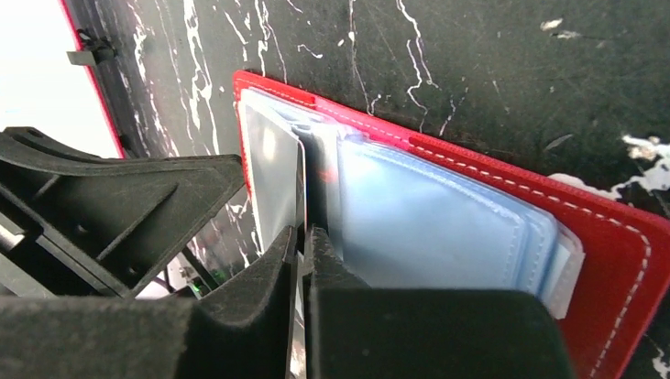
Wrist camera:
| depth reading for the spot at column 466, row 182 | 93 mm |
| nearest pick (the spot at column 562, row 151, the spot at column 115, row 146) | the spot at column 562, row 151 |
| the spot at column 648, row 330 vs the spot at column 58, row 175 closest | the spot at column 648, row 330 |
